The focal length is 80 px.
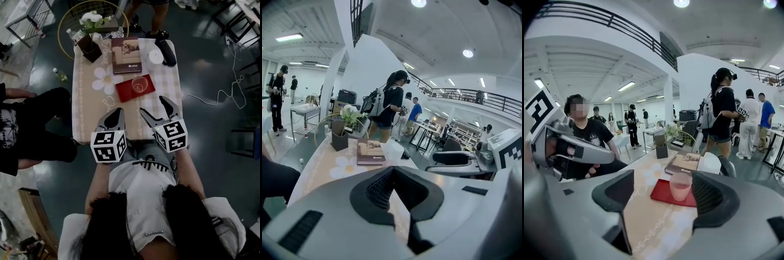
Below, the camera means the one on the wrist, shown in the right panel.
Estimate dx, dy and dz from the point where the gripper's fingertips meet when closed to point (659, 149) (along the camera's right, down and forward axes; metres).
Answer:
(0.032, 0.080, 0.427)

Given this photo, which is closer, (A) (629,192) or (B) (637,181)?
(A) (629,192)

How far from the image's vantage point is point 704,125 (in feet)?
2.57

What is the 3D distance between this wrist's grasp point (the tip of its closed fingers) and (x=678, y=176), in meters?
0.19

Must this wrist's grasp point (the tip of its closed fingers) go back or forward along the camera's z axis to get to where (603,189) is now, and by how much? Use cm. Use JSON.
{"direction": "back", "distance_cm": 6.3}

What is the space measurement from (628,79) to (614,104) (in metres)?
2.72

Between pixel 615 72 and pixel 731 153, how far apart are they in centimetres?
390.0

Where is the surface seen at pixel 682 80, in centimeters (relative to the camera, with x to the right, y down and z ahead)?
(117.6, -210.5, 280.3)

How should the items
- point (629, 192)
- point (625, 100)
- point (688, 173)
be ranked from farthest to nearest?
point (625, 100) → point (688, 173) → point (629, 192)

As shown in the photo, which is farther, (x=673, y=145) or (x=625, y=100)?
(x=625, y=100)

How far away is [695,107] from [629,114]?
2455mm

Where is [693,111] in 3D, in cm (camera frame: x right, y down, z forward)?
(130.0, -62.9, 231.3)

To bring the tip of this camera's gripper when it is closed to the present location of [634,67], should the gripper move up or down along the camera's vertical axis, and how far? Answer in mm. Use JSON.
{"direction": "up", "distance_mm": 2052}

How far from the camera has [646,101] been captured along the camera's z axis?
526.4cm

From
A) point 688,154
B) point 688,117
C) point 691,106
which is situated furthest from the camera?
point 691,106

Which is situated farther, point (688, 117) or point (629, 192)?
point (688, 117)

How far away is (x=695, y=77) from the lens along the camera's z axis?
95.35 inches

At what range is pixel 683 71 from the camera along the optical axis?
2676 millimetres

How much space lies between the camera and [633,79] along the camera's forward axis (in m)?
2.89

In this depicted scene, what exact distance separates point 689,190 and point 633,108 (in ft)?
8.54

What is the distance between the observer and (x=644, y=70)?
7.590 feet

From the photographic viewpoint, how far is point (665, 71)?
86.09 inches

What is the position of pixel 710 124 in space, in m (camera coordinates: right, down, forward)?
(0.650, -0.071, 0.745)

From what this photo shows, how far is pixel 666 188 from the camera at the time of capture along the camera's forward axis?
28.6 centimetres

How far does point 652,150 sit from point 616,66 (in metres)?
2.44

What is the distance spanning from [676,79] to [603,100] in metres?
4.59

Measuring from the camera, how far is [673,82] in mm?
3166
